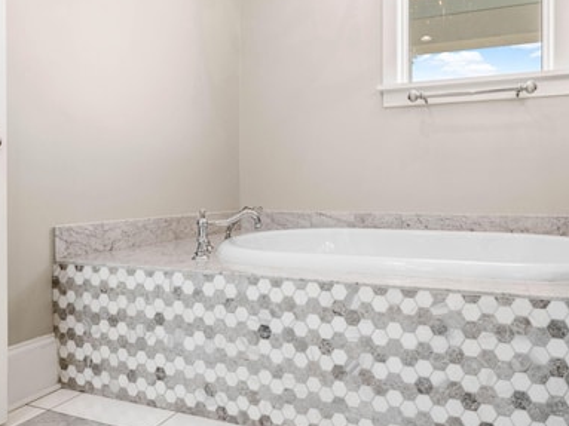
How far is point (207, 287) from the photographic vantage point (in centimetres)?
147

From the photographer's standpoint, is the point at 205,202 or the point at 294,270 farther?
the point at 205,202

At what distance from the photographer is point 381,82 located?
2.31 m

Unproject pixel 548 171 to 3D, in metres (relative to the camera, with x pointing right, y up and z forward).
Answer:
(1.26, 0.20, 1.94)

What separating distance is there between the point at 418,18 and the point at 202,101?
1.24 meters

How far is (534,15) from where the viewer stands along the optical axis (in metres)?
2.00

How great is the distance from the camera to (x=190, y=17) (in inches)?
93.8

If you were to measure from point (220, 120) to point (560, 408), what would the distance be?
7.10 feet

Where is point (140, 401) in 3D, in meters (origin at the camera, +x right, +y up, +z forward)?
(-0.47, -0.64, 1.63)

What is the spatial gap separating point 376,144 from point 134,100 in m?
1.19

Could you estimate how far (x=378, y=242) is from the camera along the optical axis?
7.11 feet

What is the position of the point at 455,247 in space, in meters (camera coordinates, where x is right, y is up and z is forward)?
(0.80, -0.16, 1.96)

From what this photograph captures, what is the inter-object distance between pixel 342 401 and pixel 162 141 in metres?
1.53

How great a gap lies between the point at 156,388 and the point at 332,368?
66cm

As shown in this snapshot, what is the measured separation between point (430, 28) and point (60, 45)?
66.7 inches

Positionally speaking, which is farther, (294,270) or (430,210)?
(430,210)

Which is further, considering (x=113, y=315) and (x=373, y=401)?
(x=113, y=315)

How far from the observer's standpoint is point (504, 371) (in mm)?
1028

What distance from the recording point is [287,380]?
1342 millimetres

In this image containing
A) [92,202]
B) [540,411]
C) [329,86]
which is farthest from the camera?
[329,86]

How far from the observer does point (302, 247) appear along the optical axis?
7.27ft

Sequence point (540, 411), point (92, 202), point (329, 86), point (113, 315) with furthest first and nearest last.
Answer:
point (329, 86), point (92, 202), point (113, 315), point (540, 411)

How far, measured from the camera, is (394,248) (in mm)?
2125
